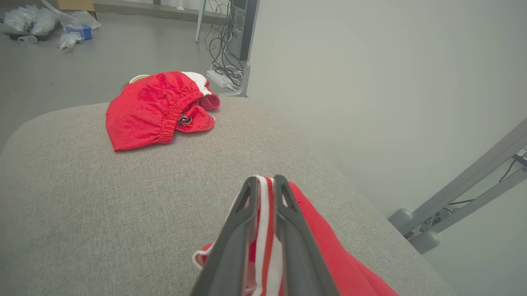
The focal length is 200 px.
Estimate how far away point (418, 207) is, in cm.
47.7
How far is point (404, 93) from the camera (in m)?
0.46
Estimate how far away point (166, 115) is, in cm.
31.1
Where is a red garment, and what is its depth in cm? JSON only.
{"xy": [162, 104], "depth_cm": 31.9}
